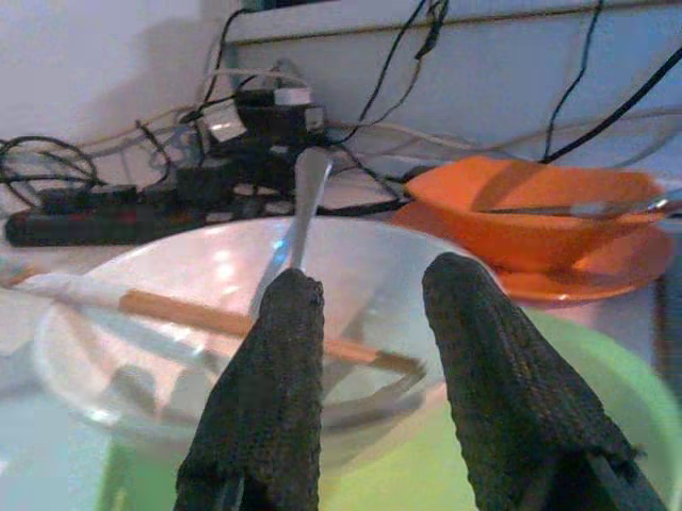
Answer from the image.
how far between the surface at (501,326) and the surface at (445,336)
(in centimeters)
1.2 cm
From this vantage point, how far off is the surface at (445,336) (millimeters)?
82 mm
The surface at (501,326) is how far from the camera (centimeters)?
7.2 cm
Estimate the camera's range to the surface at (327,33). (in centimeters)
58.2 cm
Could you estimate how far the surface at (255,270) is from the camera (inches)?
8.8 in
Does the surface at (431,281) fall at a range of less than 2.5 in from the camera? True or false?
false
